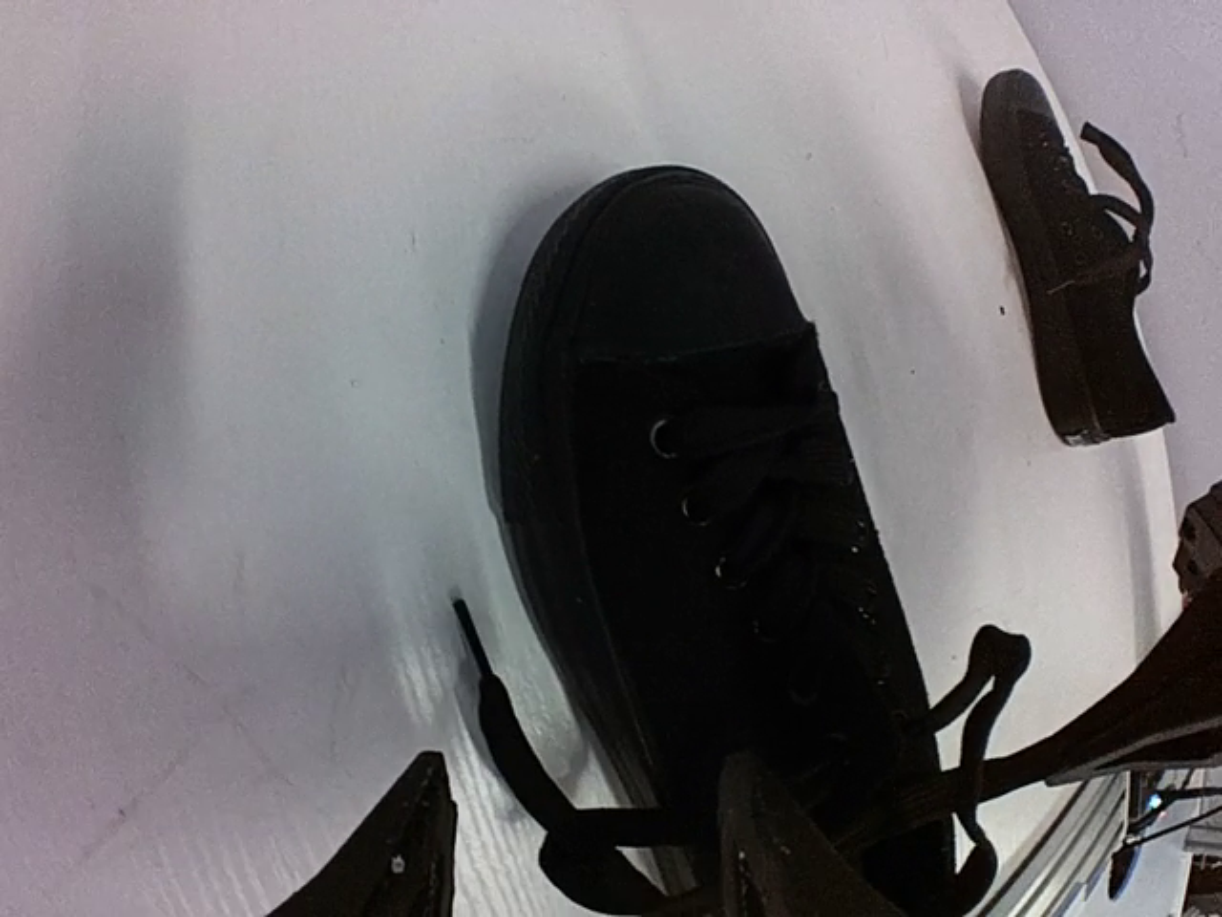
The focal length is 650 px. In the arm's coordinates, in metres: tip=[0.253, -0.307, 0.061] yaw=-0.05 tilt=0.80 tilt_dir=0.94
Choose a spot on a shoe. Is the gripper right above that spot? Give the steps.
Shoe: at (1083, 268)
Spot straight below the gripper: (469, 706)
Gap right in the picture ≈ 0.315 m
Gap up in the picture ≈ 0.187 m
Picture right, in the arm's axes = (cos(yaw), sin(yaw)) = (cos(-0.05), sin(-0.05)) = (0.999, -0.050)
Picture up, in the arm's axes = (-sin(yaw), cos(yaw)) = (0.050, 0.999)
Move = gap right × picture right + gap up × picture up = 0.315 × (0.999, -0.050) + 0.187 × (0.050, 0.999) = (0.324, 0.171) m
New position = tip + move = (0.253, -0.307) + (0.324, 0.171) = (0.577, -0.136) m
Length of the move = √(0.324² + 0.171²) = 0.366 m
Lined up (within 0.02 m)? 0.366 ≥ 0.02, so no
